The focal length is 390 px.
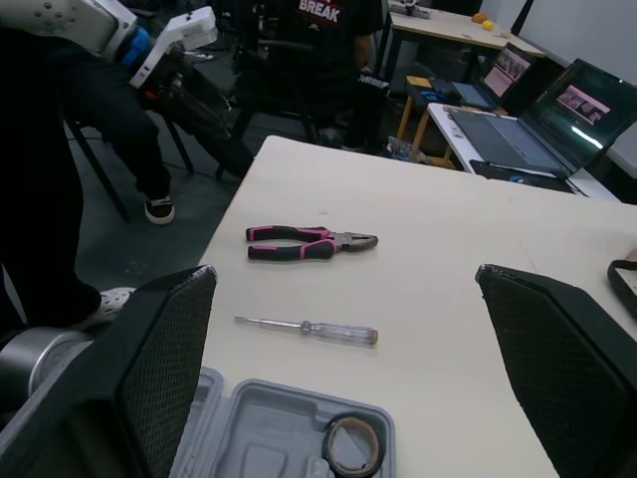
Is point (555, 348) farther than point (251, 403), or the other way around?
point (251, 403)

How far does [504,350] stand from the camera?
95 mm

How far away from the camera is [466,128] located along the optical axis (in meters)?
1.129

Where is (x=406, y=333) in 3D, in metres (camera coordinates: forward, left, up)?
(0.380, -0.083, -0.089)

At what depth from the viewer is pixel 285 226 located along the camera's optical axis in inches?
17.94

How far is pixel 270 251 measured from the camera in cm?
41.8

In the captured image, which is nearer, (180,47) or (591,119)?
(180,47)

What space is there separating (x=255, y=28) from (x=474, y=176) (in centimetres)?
103.3

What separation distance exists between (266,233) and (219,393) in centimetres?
20.7

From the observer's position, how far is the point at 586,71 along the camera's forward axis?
41.62 inches

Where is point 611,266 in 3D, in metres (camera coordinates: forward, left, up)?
(0.517, -0.389, -0.033)

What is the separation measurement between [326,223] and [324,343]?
190 mm

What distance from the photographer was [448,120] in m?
1.187

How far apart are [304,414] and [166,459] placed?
23.4 centimetres

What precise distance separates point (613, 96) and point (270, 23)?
105.7 cm

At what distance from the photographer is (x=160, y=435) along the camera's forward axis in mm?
68

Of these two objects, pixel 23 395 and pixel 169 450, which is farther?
pixel 23 395

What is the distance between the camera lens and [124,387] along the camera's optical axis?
0.186 feet

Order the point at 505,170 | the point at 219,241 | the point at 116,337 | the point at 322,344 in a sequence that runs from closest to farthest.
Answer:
1. the point at 116,337
2. the point at 322,344
3. the point at 219,241
4. the point at 505,170

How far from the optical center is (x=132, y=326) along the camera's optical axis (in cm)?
6.7

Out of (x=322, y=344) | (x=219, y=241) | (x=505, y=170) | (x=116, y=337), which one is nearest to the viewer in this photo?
(x=116, y=337)

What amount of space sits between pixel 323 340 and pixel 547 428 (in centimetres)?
28.8

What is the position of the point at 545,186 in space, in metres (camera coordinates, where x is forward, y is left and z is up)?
(0.911, -0.530, 0.129)
